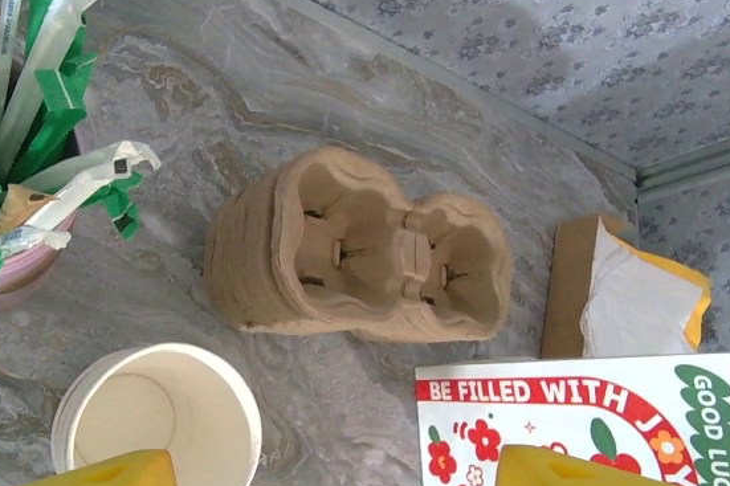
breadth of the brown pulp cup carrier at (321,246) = 0.108m
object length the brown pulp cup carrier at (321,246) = 0.234m
